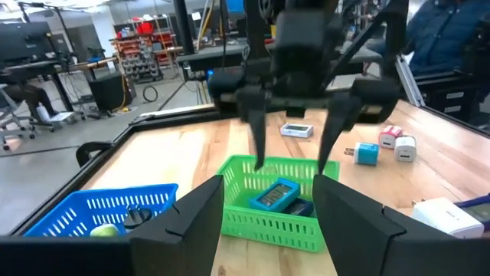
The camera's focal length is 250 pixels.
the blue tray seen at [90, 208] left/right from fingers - 22 cm left
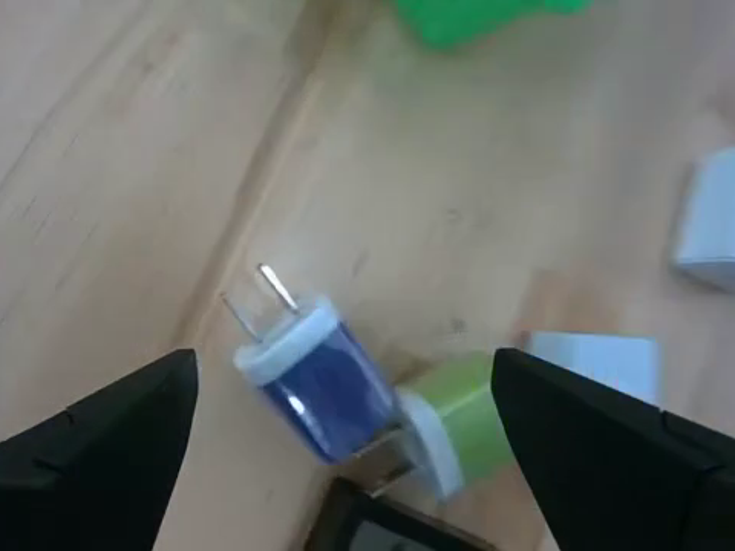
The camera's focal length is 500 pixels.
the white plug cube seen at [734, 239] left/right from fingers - 13 cm right
